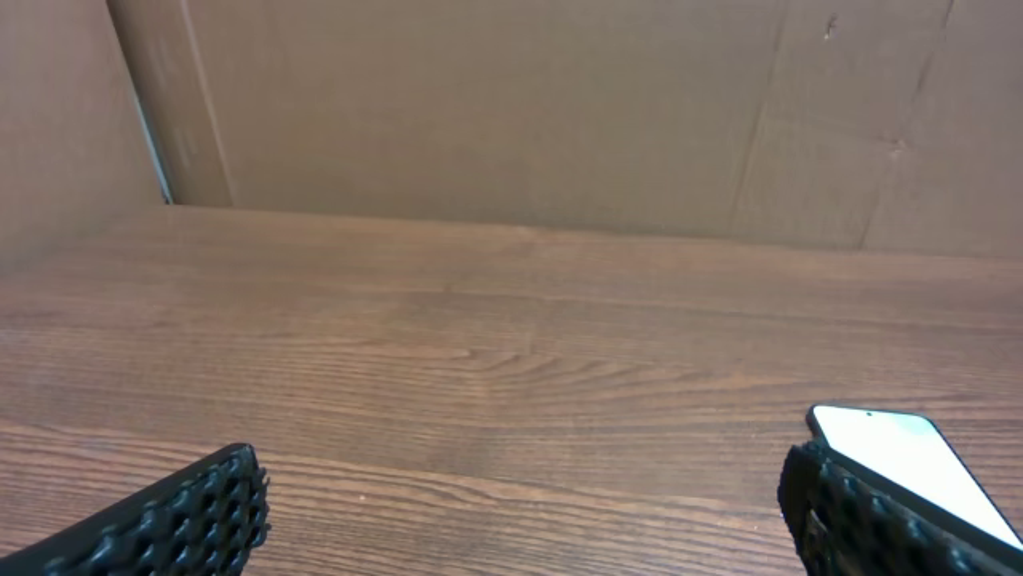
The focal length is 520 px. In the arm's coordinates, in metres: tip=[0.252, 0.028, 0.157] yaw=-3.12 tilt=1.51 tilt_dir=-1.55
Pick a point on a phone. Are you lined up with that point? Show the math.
Phone: pixel (892, 440)
Going straight down, the gripper lands: below the image
Gap right in the image: about 0.243 m
Gap up in the image: about 0.167 m
Image right, in the arm's axes = (cos(yaw), sin(yaw)) = (cos(-3.12), sin(-3.12)) = (-1.000, -0.022)
Image up, in the arm's axes = (-sin(yaw), cos(yaw)) = (0.022, -1.000)
Move = gap right * image right + gap up * image up = 0.243 * (-1.000, -0.022) + 0.167 * (0.022, -1.000) = (-0.239, -0.172) m
Target = tip + move = (0.252, 0.028) + (-0.239, -0.172) = (0.013, -0.144) m
Length of the move = sqrt((-0.239)^2 + (-0.172)^2) = 0.294 m
Lined up (within 0.02 m)? 0.294 >= 0.02, so no
